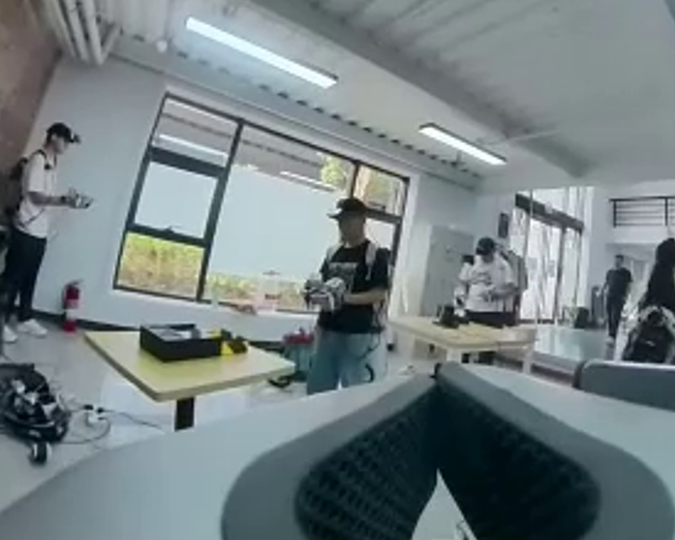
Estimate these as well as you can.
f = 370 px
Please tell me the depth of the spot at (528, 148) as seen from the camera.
Around 3.40 m.
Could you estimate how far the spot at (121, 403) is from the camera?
Around 2.31 m.
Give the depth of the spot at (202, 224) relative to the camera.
Around 4.14 m.
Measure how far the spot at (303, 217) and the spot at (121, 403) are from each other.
Around 2.94 m.
